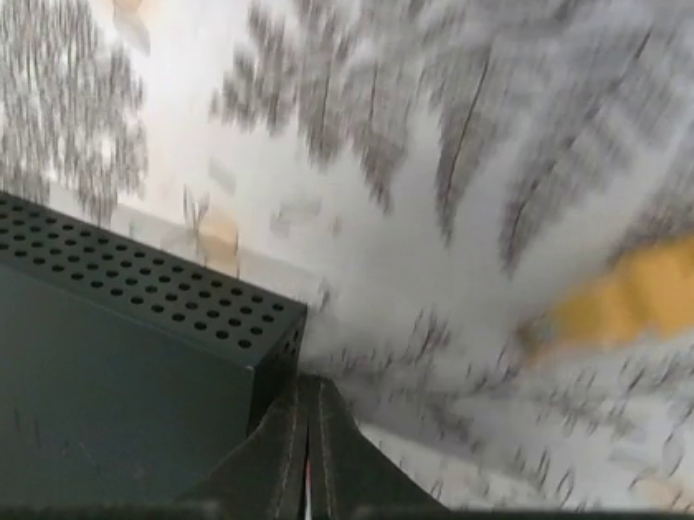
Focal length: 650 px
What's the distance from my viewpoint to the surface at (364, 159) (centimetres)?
12.3 cm

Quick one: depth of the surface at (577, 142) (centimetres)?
10.8 cm

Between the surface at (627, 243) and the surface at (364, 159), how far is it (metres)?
0.048 m

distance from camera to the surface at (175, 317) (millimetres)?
130 mm

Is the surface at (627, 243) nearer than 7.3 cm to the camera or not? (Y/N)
N

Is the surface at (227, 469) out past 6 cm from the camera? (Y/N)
Y

